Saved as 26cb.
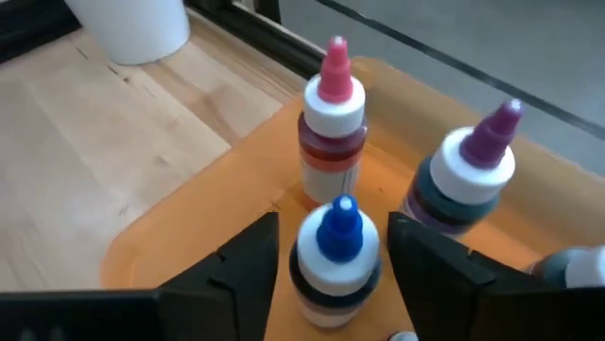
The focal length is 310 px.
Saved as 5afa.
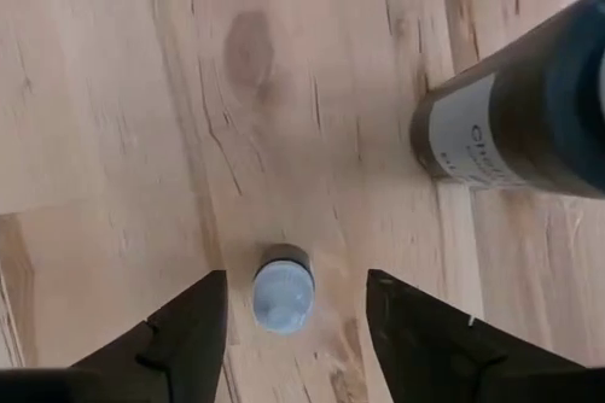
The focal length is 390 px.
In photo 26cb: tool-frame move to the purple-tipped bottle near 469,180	right 50 millimetres, then up 13 millimetres, then forward 9 millimetres
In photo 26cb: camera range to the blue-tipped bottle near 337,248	96 millimetres
